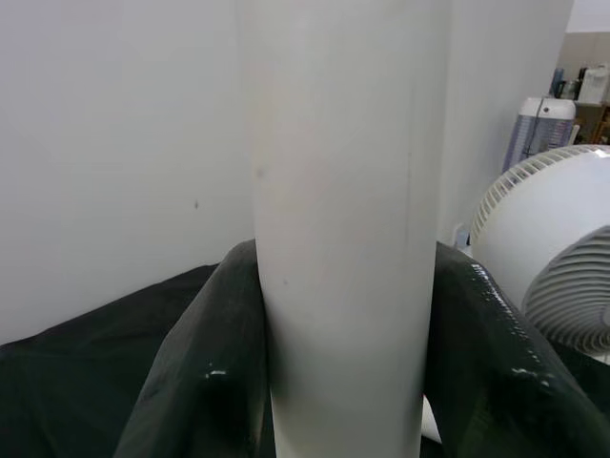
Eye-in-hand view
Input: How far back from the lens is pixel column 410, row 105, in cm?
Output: around 5.9 centimetres
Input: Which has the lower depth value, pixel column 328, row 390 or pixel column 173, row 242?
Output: pixel column 328, row 390
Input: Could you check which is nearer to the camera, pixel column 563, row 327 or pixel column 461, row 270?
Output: pixel column 461, row 270
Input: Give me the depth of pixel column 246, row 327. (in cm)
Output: around 6.2 centimetres
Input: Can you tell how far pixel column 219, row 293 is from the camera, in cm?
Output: around 6.6 centimetres
